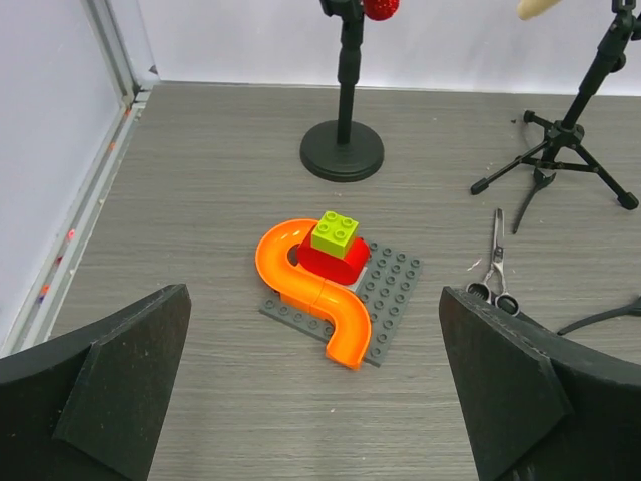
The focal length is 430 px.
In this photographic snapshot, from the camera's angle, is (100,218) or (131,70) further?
(131,70)

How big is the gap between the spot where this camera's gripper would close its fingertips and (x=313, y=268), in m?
0.267

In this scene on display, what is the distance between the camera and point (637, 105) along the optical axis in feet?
2.172

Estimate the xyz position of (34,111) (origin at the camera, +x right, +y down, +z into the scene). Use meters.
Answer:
(-0.321, -0.144, 0.482)

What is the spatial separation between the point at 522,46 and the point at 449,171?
0.843ft

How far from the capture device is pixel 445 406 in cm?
37.6

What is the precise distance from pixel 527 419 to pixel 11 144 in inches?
20.97

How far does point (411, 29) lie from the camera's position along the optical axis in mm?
627

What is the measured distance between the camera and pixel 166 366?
12.8 centimetres

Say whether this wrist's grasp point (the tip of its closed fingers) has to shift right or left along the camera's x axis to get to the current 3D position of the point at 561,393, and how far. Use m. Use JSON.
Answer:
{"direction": "right", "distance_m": 0.045}

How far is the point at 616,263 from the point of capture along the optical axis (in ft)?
1.557

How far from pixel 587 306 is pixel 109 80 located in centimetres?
69.6

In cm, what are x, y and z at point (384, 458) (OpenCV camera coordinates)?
(5.2, 17.7, 35.0)

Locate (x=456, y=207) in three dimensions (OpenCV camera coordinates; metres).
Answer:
(0.163, -0.039, 0.520)

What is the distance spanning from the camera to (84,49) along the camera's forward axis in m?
0.574

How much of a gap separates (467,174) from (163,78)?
49.5 centimetres

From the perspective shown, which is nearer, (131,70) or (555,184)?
(555,184)

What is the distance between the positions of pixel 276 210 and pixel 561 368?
0.448 m

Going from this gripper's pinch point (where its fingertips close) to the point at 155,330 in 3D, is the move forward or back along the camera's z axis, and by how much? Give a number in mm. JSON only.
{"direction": "back", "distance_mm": 30}

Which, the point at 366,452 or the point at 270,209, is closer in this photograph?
the point at 366,452

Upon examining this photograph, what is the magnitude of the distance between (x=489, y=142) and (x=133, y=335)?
589 millimetres

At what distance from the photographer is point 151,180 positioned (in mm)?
539

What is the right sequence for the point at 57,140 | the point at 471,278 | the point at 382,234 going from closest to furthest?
the point at 471,278 → the point at 382,234 → the point at 57,140

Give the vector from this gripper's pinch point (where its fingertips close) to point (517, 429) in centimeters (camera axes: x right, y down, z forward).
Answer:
(4.5, 2.2, -5.7)

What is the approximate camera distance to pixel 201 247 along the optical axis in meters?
0.478

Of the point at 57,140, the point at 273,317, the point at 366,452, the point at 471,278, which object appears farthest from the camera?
the point at 57,140

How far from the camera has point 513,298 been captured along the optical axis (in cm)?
43.5
